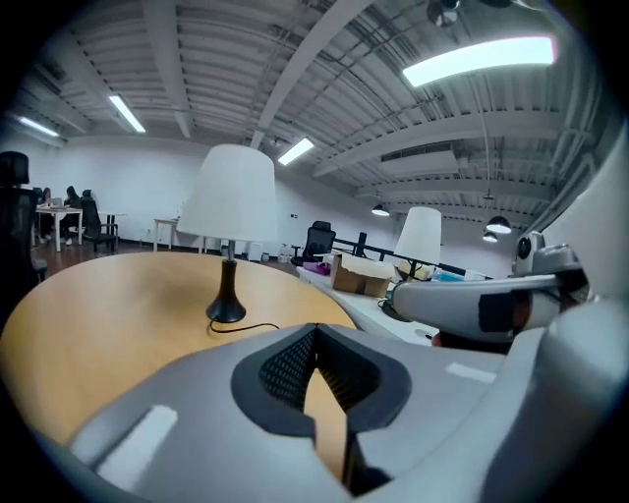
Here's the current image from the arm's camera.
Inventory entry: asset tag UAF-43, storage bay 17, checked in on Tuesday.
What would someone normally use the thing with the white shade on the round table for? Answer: It is normally used to light up the area around it.
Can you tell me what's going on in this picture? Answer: A robot gripper is held near a round wooden table with a white-shaded lamp on it, in a large room with office chairs, desks and an exposed ceiling.
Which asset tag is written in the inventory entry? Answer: UAF-43
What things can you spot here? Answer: Lamps, tables, office chairs, a cardboard box, ceiling lights, a robot gripper
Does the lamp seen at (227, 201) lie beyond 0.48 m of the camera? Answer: No
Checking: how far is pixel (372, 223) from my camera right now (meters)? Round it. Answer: 5.7 m
